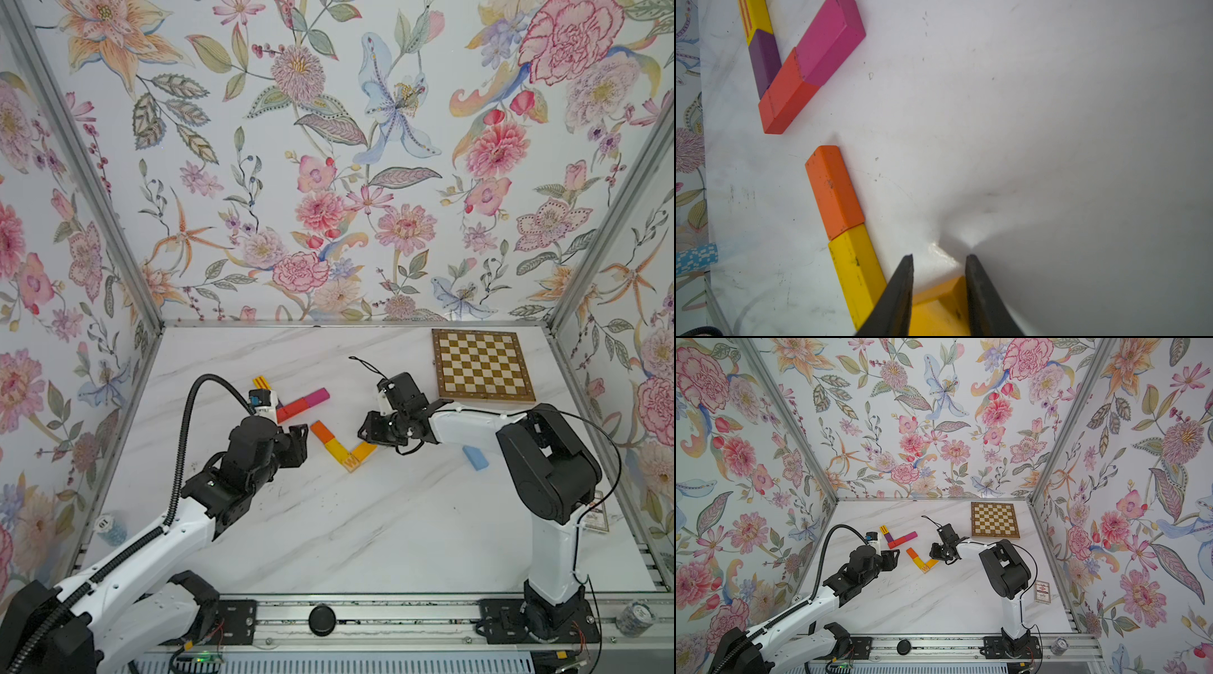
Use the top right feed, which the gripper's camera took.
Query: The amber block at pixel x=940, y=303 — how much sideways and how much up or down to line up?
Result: 0.1 centimetres right; 0.7 centimetres down
